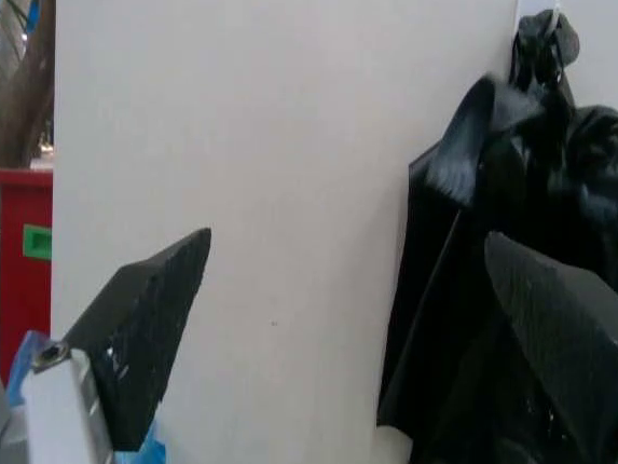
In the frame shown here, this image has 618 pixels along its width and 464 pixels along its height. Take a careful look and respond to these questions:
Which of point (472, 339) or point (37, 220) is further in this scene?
point (37, 220)

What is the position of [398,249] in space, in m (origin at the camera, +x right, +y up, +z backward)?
(0.124, -0.019, -0.480)

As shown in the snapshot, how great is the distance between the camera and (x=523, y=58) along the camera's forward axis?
431 millimetres

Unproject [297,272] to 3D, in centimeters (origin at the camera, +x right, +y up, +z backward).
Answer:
(-1.6, -4.3, -48.5)

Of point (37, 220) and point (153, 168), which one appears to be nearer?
point (153, 168)

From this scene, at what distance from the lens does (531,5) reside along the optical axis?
445 millimetres

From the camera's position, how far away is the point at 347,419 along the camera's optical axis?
50.2 cm

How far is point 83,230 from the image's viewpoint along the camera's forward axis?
1.593 ft

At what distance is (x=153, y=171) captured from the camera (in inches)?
18.72

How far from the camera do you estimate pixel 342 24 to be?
0.453 meters

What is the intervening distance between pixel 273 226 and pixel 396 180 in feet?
0.568

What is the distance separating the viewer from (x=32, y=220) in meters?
0.630

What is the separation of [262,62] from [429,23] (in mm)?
220

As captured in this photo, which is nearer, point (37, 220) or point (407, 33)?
point (407, 33)

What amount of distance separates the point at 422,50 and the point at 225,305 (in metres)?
0.369

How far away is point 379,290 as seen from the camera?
485 mm

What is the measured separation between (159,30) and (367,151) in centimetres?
29.4

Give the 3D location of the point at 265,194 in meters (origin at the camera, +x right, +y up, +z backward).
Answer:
(-0.058, 0.037, -0.476)

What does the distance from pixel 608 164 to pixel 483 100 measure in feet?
0.440

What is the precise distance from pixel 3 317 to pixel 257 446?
522mm

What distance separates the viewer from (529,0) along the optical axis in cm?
44.5
